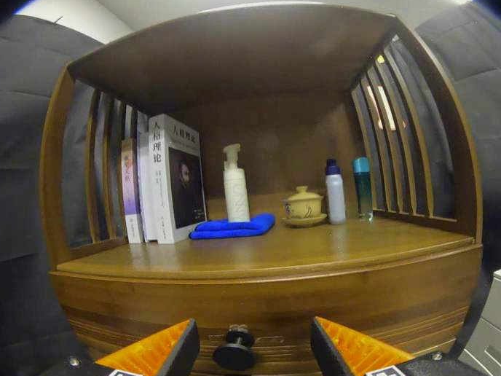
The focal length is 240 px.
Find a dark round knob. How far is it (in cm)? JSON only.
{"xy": [233, 356], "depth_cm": 17.9}
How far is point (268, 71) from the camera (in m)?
0.414
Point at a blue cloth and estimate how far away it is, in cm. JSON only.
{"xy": [220, 229], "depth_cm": 43.6}
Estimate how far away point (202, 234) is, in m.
0.430
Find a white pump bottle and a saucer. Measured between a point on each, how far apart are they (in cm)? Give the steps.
White pump bottle: pixel (233, 176), depth ≈ 47.5 cm
Saucer: pixel (298, 221), depth ≈ 44.4 cm
Difference across the image ≈ 16.3 cm
Depth difference = 47.5 − 44.4 = 3.1 cm
Total distance = √(difference across the image² + depth difference²) = √(16.3² + 3.1²) = 16.6 cm
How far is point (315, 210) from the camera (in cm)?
44.7
